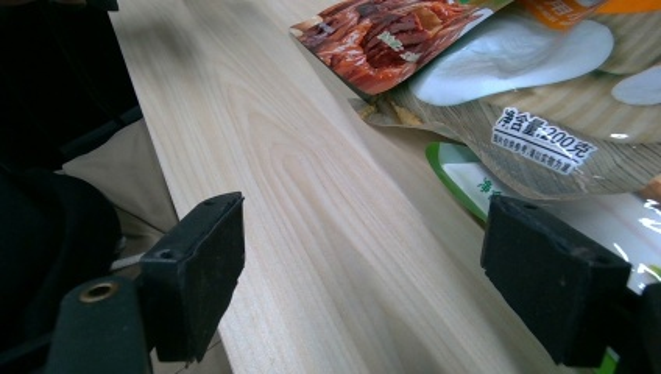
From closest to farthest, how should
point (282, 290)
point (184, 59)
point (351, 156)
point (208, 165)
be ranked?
point (282, 290), point (351, 156), point (208, 165), point (184, 59)

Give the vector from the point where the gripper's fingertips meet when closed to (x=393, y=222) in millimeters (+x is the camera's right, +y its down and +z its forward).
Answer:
(22, 10, 51)

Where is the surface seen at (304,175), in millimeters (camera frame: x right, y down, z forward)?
(-14, -7, 191)

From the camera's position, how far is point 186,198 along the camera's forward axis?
20.2 centimetres

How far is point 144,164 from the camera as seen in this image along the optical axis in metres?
0.362

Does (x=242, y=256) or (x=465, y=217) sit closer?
(x=242, y=256)

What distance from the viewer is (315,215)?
17.5 centimetres

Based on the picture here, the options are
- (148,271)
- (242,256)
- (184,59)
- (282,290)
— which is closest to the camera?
(148,271)

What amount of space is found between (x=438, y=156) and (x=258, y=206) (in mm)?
98

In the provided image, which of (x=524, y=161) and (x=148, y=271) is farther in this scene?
(x=524, y=161)

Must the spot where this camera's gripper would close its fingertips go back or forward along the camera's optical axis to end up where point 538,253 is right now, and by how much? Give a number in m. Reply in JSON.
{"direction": "back", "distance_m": 0.037}

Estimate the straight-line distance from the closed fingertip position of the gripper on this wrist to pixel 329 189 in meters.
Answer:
0.071

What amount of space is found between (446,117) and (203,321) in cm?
12.1

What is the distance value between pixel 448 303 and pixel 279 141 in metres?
0.132

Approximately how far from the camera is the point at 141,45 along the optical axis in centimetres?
32.5

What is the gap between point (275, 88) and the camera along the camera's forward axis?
9.55 inches

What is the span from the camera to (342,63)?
0.702 ft

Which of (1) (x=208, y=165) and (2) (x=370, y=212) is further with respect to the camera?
(1) (x=208, y=165)

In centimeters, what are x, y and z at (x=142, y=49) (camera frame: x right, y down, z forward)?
(-17.9, -13.2, 32.2)

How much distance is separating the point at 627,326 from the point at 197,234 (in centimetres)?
8.4

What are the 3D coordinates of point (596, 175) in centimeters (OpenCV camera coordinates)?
(7.9, -0.3, 10.0)

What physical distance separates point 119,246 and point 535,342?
1.084ft

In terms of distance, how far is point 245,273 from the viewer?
0.165 metres

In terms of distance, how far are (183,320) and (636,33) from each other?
189mm

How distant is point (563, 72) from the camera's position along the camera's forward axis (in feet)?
0.424

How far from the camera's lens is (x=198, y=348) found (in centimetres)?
6.8

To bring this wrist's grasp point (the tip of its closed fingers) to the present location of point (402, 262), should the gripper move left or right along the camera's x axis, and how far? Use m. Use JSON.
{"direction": "right", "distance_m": 0.024}
